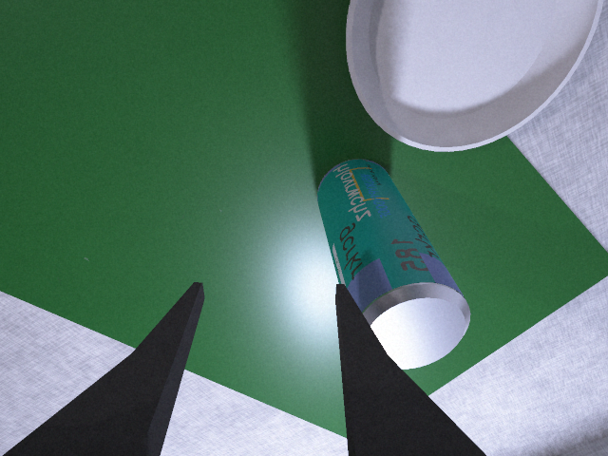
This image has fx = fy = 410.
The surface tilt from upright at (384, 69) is 90 degrees.
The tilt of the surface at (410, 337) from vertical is 90 degrees.
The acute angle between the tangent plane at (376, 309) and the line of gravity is 45 degrees.
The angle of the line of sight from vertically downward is 34 degrees.
